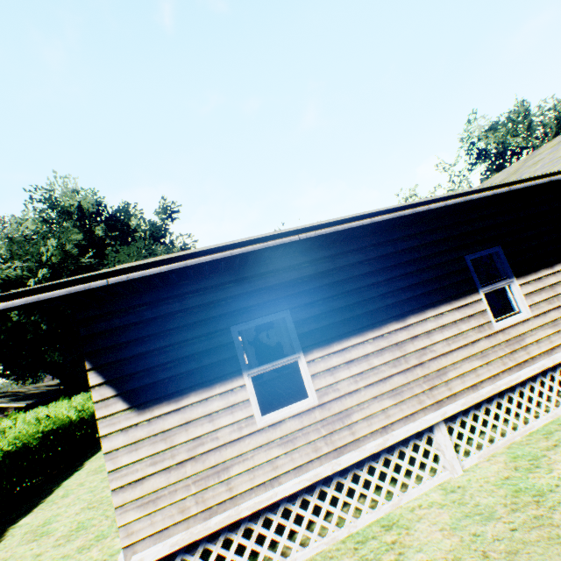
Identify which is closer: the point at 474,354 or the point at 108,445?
the point at 108,445

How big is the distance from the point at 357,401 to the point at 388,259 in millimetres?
2708

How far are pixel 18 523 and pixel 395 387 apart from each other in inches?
477

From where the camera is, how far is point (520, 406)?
6.36m

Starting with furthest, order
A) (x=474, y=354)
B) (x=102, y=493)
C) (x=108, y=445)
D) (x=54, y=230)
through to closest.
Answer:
(x=54, y=230) > (x=102, y=493) > (x=474, y=354) > (x=108, y=445)

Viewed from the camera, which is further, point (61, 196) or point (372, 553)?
point (61, 196)

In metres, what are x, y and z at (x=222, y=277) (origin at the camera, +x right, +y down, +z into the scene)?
(-0.98, -0.05, 4.71)

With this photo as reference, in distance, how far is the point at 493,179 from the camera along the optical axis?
11.9m

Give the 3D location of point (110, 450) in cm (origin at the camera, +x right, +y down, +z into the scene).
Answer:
(-234, 235, 386)

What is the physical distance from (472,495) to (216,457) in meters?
3.95

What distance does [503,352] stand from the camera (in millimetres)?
5562

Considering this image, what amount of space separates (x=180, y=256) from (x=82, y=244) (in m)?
37.9

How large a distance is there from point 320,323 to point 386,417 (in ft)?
6.36

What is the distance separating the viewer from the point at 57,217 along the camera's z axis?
35688 mm

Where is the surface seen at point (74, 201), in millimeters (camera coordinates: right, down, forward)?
(-25397, -9801, 34656)

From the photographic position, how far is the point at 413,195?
5125 cm

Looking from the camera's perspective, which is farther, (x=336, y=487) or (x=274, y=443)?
(x=336, y=487)

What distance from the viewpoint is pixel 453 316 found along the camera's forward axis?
18.1 ft

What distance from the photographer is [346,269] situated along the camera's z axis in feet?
17.2

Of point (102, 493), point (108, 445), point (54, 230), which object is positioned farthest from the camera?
point (54, 230)

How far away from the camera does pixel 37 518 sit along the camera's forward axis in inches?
339

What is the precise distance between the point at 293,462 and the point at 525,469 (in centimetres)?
374

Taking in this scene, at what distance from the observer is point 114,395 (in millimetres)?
4016
